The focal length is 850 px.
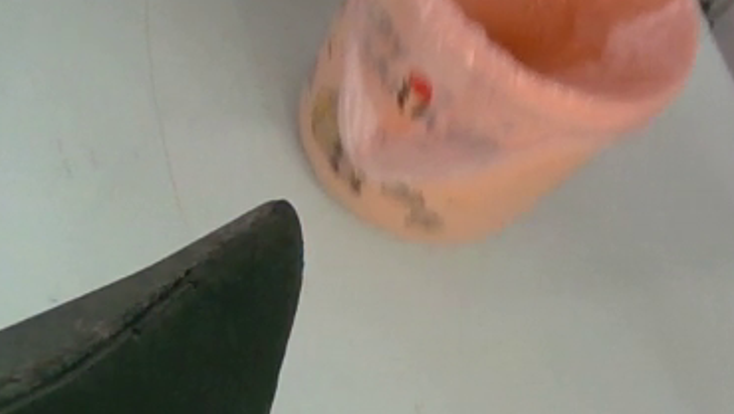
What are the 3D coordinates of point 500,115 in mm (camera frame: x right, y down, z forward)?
(81, -55, 509)

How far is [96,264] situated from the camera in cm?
61.0

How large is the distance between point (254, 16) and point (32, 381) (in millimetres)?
695

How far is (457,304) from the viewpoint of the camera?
693 millimetres

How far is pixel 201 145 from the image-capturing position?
677mm

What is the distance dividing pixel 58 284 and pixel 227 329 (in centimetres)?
50.2

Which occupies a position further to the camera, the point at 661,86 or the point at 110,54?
the point at 110,54

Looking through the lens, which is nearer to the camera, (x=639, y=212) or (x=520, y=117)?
(x=520, y=117)

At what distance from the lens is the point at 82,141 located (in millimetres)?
645

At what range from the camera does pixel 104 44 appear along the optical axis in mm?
686

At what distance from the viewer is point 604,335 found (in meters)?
0.732

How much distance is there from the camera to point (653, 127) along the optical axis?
886 millimetres

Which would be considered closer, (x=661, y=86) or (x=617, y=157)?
(x=661, y=86)

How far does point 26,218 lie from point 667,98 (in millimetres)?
421

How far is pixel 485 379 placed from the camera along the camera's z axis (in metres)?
0.672

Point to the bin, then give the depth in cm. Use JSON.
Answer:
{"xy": [453, 173], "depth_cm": 57.8}

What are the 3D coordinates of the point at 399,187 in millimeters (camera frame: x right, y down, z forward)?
(26, -15, 628)

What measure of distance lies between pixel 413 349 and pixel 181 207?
19.7 cm
